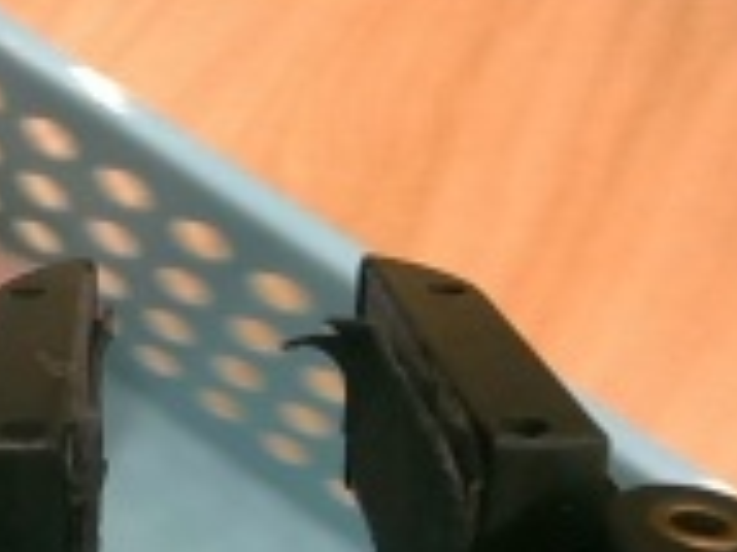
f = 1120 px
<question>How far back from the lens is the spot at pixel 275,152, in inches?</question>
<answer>Around 10.8 in</answer>
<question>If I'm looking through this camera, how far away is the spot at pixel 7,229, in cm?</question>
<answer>Around 20.8 cm</answer>
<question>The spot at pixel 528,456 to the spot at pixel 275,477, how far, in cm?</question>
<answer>Around 15.0 cm</answer>
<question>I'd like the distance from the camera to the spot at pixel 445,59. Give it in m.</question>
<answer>Around 0.301 m</answer>
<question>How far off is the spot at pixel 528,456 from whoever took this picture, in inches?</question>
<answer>Around 3.3 in</answer>
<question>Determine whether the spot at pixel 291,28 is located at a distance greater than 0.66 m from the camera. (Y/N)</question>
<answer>N</answer>
